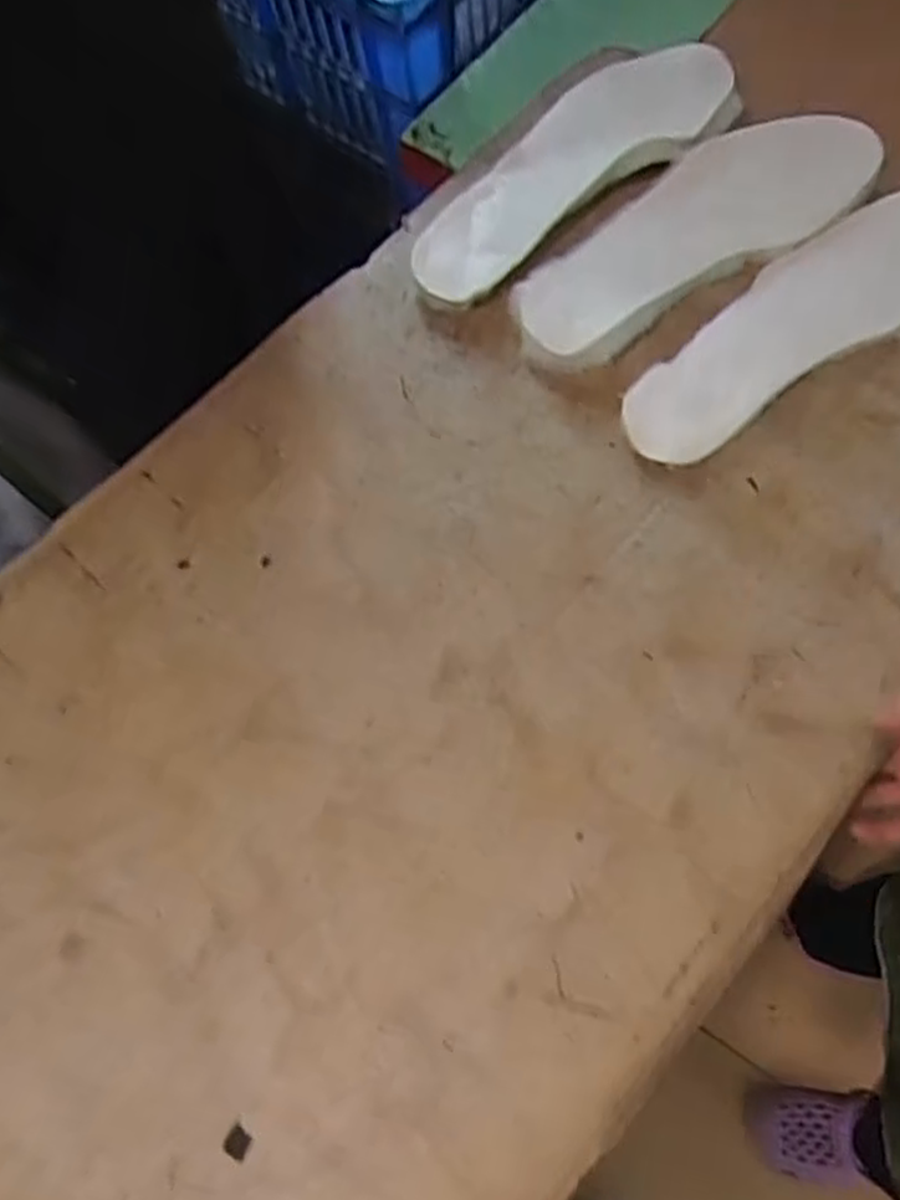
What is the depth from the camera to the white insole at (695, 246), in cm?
58.6
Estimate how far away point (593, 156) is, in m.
0.590
